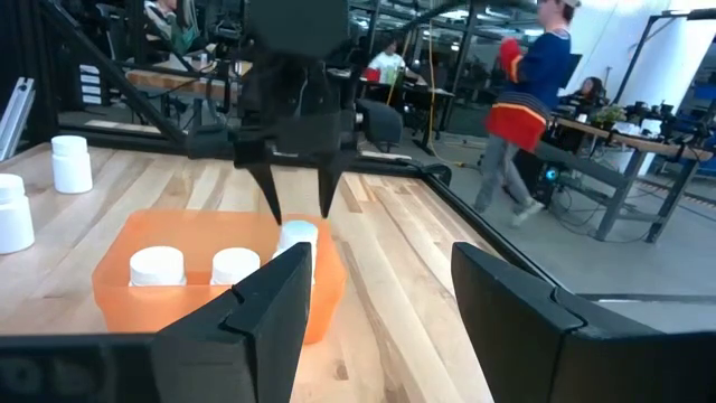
depth reading for the point at (309,140)	26 cm
how much farther the point at (648,196) is than the point at (650,258)	56 cm
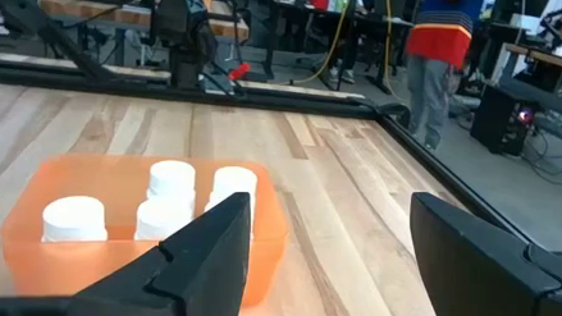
depth reading for the point at (67,232)	27 cm
how much farther the point at (424,174) is than the point at (327,214)	15 cm
